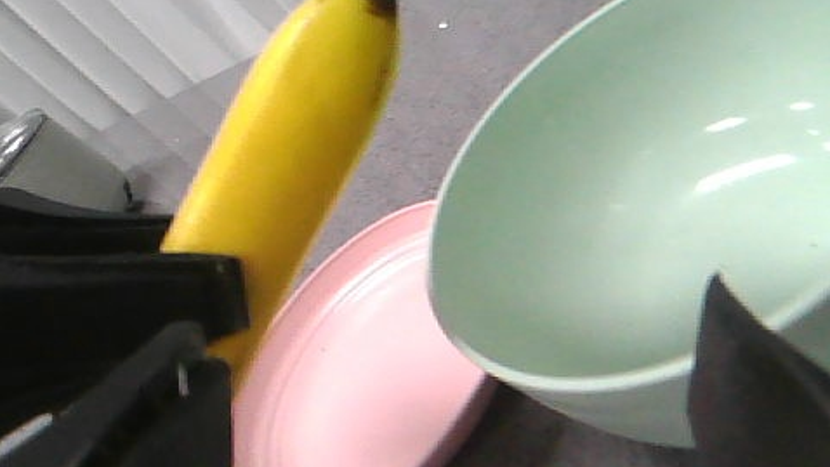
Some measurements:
As the wrist camera sees it, which direction, right or left, brings the gripper toward contact with the banana?
Answer: left
Would a gripper nudging the bowl seen at (761, 120) straight to the image's closest side edge push it left or right?
Answer: right
